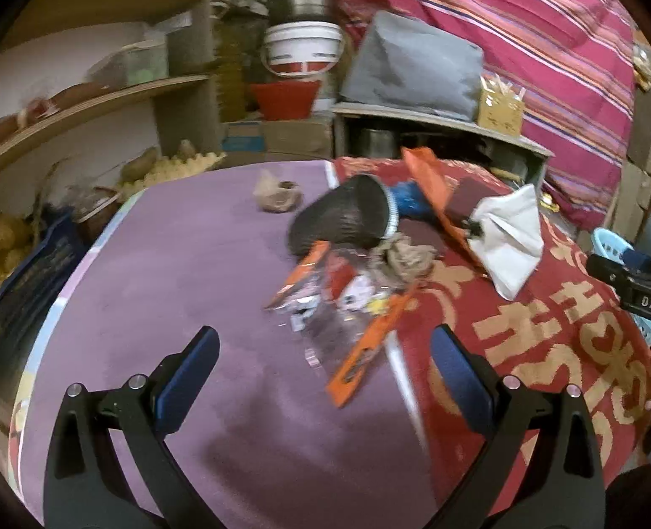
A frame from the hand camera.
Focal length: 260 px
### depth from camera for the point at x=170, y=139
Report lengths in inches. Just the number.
27.4

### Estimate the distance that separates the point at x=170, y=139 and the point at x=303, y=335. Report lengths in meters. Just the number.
0.871

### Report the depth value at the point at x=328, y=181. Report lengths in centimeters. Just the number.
36.6

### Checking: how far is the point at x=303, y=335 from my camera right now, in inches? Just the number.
6.9

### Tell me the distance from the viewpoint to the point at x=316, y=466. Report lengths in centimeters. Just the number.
10.8

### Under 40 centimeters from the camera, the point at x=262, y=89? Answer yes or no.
No.

